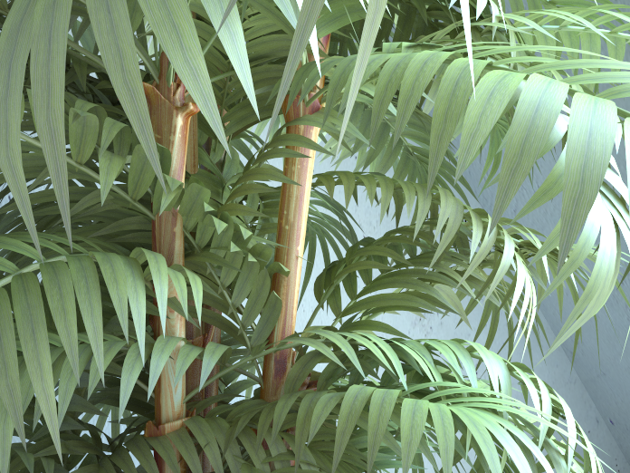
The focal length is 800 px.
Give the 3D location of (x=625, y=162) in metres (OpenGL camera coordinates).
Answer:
(0.60, 0.14, -1.54)

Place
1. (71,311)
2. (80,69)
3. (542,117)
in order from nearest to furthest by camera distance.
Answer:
(542,117) < (71,311) < (80,69)

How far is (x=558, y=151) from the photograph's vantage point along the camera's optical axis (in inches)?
66.2

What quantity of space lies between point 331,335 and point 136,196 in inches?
6.9

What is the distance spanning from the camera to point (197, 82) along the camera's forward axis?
0.26 metres

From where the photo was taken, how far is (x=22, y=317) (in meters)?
0.46

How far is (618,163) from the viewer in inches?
61.4

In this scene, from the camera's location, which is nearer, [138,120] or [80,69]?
[138,120]

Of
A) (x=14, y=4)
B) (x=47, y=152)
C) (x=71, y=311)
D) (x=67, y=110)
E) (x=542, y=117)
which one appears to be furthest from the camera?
(x=67, y=110)

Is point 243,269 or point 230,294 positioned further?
point 230,294

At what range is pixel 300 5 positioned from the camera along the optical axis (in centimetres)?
35

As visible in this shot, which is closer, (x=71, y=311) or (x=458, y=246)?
(x=71, y=311)

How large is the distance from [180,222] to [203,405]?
154 mm

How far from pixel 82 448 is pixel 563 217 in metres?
0.48

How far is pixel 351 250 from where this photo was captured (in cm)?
78

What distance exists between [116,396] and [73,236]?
279 mm

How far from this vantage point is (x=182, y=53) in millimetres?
258

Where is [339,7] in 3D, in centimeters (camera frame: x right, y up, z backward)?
(2, 15, -54)

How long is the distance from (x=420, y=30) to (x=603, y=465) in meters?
1.92

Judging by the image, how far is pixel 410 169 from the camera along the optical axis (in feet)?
3.02

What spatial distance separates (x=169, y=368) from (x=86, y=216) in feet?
0.48

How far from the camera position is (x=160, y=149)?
0.55 meters

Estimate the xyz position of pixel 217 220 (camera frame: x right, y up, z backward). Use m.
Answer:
(-0.07, 0.01, -0.56)
